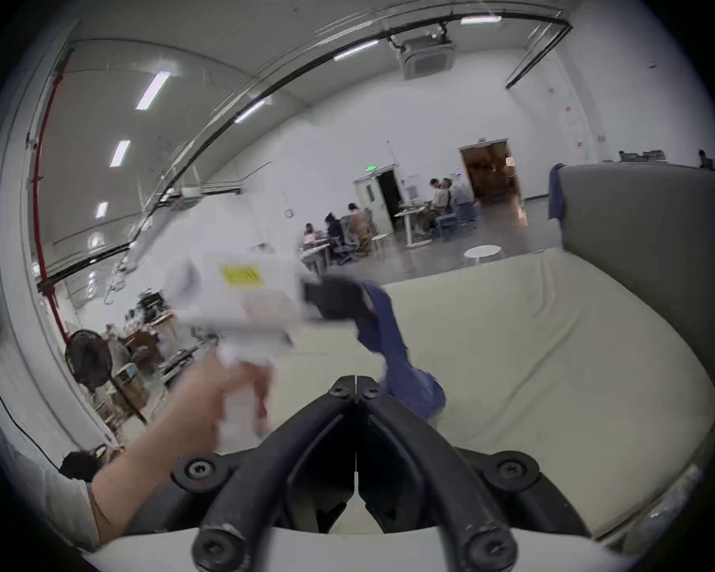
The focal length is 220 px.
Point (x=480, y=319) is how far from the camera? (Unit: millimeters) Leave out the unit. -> 839
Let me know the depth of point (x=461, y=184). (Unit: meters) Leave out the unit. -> 5.976
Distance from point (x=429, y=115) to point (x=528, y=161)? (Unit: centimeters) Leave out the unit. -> 345.2
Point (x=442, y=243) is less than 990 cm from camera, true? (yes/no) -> yes
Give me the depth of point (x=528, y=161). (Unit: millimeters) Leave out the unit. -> 4928
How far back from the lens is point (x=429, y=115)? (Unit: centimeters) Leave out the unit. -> 530.7
